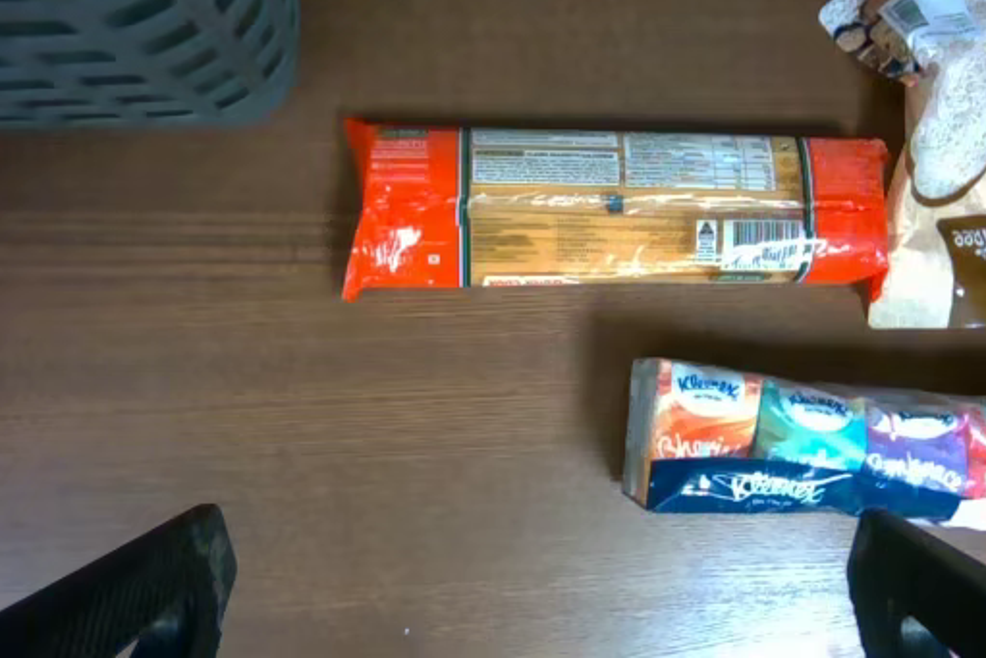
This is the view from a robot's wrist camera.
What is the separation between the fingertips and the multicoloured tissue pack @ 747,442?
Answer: 22.1 cm.
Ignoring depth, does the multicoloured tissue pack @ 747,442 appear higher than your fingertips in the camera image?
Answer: Yes.
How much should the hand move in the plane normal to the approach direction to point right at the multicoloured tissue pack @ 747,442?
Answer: 9.5 cm right and 10.6 cm down.
